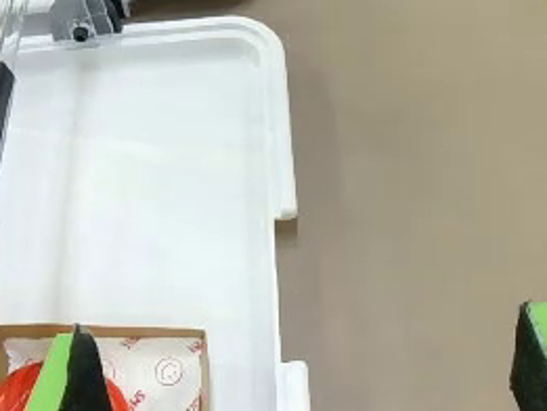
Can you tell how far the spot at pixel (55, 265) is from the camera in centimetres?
50.6

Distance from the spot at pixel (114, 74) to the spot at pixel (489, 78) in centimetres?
29.5

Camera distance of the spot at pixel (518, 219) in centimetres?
51.3

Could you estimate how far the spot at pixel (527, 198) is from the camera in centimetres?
52.1

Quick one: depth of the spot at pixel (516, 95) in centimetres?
56.4

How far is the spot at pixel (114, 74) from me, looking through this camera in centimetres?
58.3

